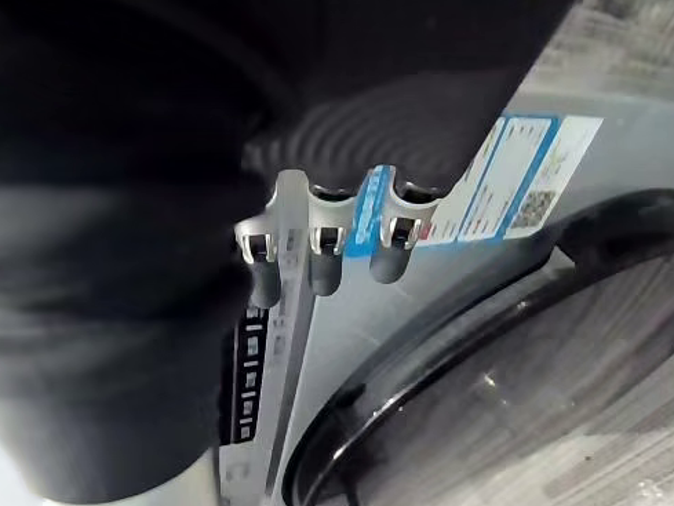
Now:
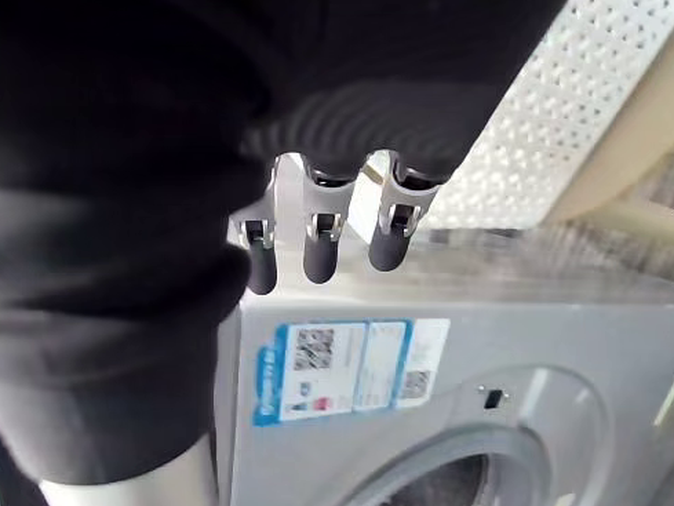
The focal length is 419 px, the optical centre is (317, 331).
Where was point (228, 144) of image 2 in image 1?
on the gripper
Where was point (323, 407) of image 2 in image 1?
[424, 235]
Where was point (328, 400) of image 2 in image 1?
[433, 226]
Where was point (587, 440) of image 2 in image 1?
hidden
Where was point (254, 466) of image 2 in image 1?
[338, 301]
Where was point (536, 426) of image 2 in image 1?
hidden
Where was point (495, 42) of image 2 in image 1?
on the gripper
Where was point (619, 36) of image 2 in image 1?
out of view
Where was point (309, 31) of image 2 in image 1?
on the gripper
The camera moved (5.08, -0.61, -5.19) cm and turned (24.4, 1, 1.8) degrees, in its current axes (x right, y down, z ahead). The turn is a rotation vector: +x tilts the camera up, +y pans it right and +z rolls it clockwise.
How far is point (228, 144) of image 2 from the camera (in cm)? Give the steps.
Same point in image 1: it moves with the camera, so can't triangulate
Estimated depth ~ 5.6 cm
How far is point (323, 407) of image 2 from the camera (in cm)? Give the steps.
Same point in image 1: (424, 235)
Lens distortion: small
Without the rotation = (424, 235) rotated by (-24.4, -1, -1.8) degrees = (415, 413)
Shift in x = 415 - 323 = 92 px
Pixels from centre = 415 - 317 = 98 px
Depth = (focal length * move right - pixels from centre * move ahead) / shift = (419 * 5.08 - 98 * (-5.19)) / 92 = (2128.52 - (-508.62)) / 92 = 2637.14 / 92 = 28.7 cm
